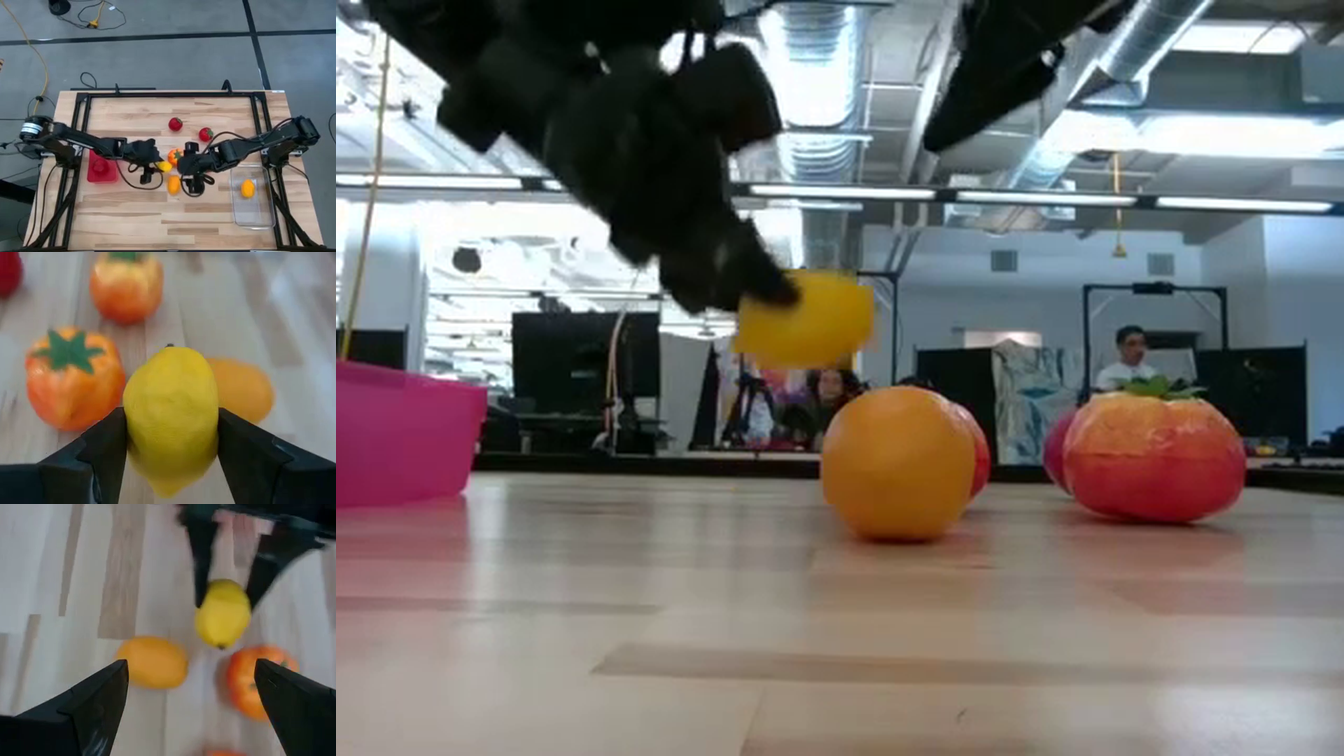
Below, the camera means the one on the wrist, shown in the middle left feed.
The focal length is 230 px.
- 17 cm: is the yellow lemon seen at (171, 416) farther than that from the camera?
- no
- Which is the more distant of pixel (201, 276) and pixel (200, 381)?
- pixel (201, 276)
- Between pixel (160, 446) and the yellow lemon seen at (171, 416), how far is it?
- about 1.2 cm
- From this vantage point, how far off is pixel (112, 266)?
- about 20.9 cm
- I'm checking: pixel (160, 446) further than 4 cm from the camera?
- yes
